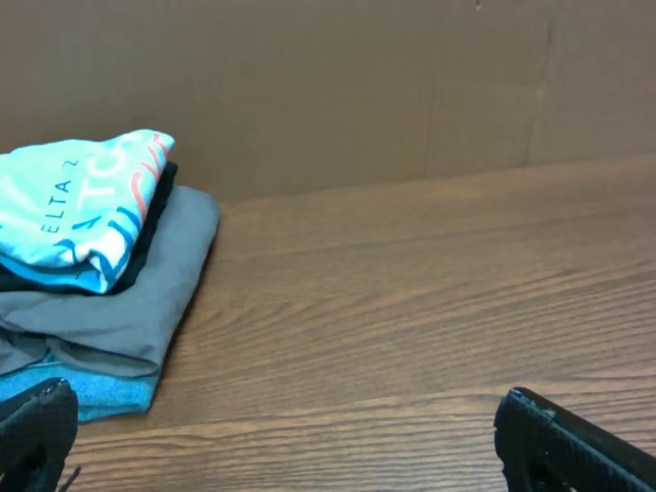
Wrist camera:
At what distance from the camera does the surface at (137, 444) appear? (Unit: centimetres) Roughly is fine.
28 centimetres

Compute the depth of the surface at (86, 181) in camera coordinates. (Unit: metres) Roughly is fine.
0.37 metres

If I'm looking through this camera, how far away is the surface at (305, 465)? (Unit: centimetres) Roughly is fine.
27 centimetres

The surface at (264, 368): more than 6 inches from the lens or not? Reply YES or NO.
YES

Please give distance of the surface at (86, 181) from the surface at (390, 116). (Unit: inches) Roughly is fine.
15 inches

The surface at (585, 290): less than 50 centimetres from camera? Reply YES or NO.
YES

